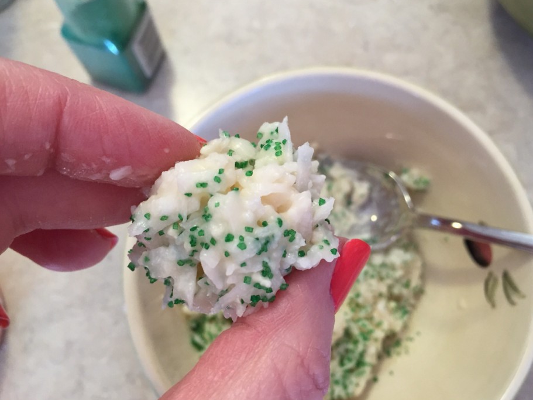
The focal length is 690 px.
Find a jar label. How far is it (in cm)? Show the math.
Pixel: (147, 45)
Endpoints: (146, 8), (150, 77)
Apparent size = √((150 − 146)² + (77 − 8)²) = 69 px
Physical size ≈ 3.0 cm
Distance from the camera = focal length × physical size ÷ apparent size = 690 × 3.0 ÷ 69 = 30.0 cm
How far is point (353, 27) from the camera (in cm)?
32.4
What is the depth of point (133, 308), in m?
0.223
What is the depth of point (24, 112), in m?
0.190
